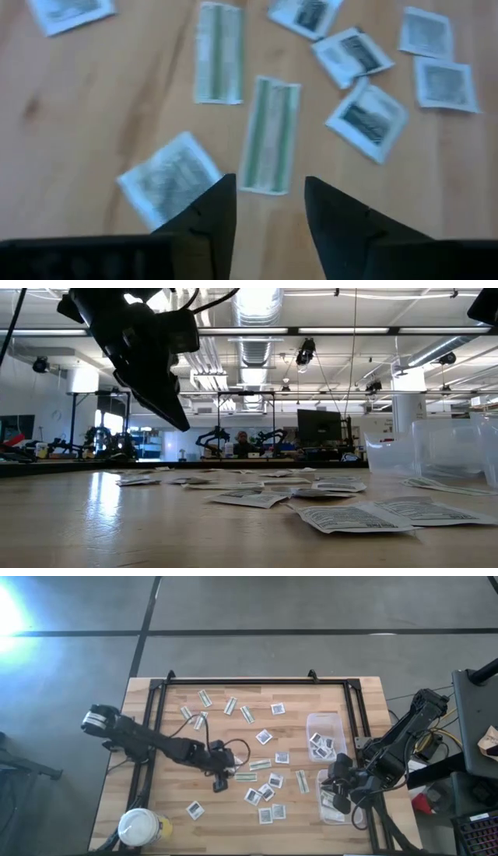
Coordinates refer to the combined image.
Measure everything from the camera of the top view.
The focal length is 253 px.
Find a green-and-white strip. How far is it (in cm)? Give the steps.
Pixel: (270, 134)
Endpoints: (262, 194), (278, 80)
Apparent span = √((278 − 262)² + (194 − 80)²) = 115 px
Physical span ≈ 8.9 cm
Distance = focal length × physical span / apparent span = 253 × 8.9 / 115 = 19.6 cm
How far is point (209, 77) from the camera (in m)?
0.192
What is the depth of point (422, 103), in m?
0.213
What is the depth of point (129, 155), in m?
0.170
